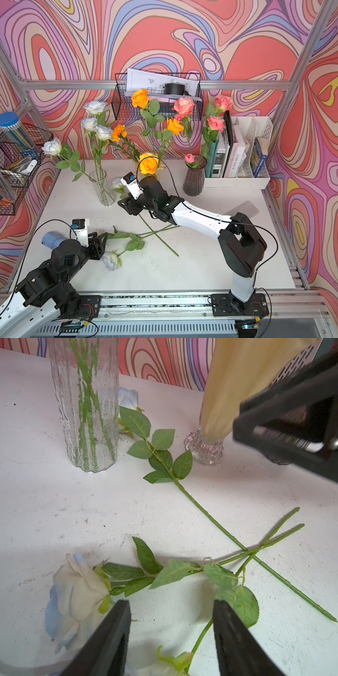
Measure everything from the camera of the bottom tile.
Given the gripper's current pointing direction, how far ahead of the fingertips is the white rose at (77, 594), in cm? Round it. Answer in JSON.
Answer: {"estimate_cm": 5}
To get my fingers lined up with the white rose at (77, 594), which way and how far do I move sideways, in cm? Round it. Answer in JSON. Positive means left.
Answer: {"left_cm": 8}
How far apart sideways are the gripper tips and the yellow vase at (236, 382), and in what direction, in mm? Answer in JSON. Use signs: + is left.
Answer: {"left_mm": -94}
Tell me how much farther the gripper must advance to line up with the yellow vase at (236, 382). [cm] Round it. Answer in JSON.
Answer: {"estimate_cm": 25}
